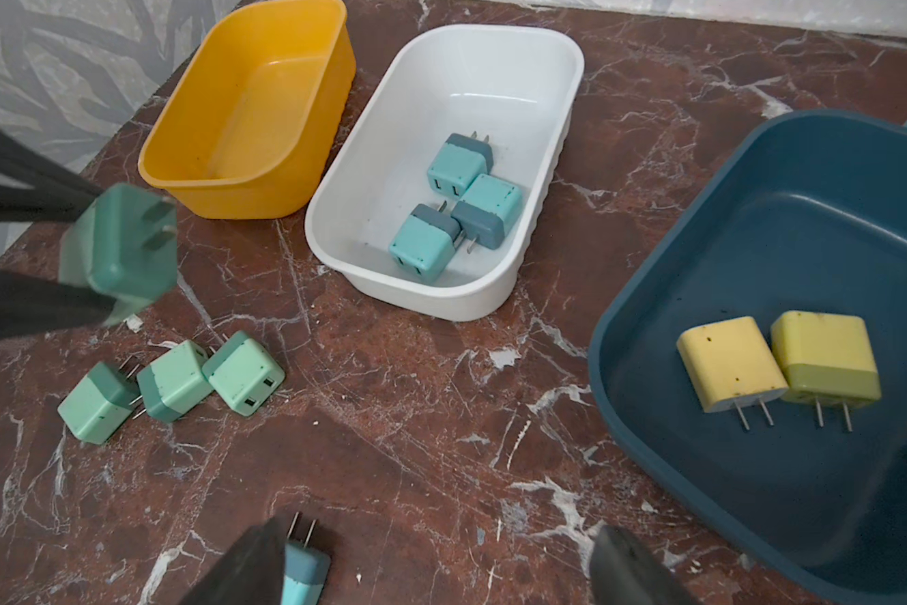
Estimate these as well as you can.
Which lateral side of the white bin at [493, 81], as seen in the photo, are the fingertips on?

left

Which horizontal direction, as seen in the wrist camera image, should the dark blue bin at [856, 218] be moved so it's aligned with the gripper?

left

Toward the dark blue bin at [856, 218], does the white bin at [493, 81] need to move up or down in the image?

down

